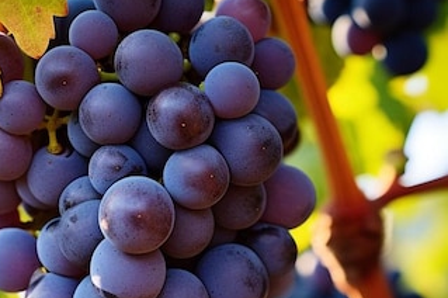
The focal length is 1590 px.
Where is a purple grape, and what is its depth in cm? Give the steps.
Pixel: (136, 214)
Endpoints: (128, 176), (143, 253)
Span in the image = sqrt((143 - 128)**2 + (253 - 176)**2) = 78 px
Physical span ~ 1.7 cm
Distance from the camera = focal length * physical span / span in the image = 1590 * 1.7 / 78 = 34.7 cm
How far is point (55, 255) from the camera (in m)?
0.364
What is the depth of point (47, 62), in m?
0.363
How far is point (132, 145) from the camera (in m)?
0.364
